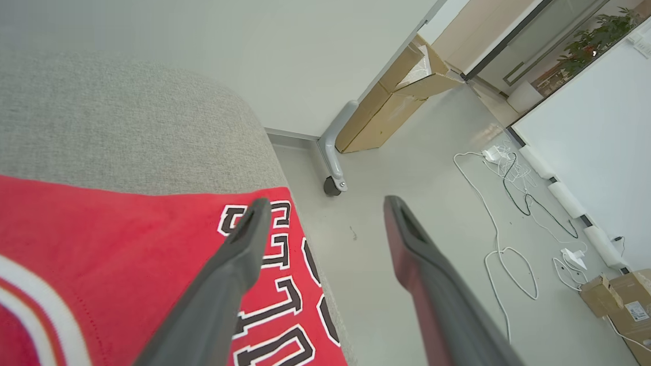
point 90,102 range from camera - 211 millimeters
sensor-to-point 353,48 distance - 690 millimeters
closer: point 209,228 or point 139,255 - Point 139,255
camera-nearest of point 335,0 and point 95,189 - Point 95,189
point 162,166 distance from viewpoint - 213 millimeters
